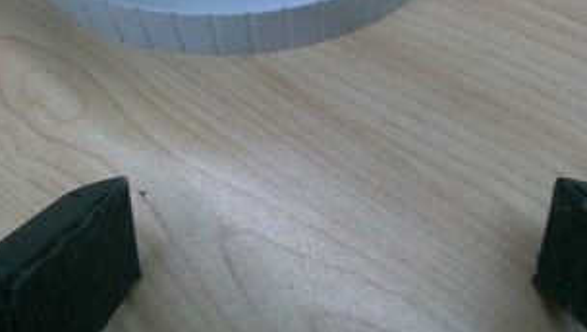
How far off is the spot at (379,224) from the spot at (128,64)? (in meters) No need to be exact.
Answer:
0.08
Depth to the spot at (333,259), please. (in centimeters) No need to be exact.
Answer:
10
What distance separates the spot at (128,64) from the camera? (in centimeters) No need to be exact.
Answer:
12
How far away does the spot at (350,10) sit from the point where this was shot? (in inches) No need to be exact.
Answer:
5
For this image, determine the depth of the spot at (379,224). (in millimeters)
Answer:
100
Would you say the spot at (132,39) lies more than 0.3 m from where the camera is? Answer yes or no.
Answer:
no
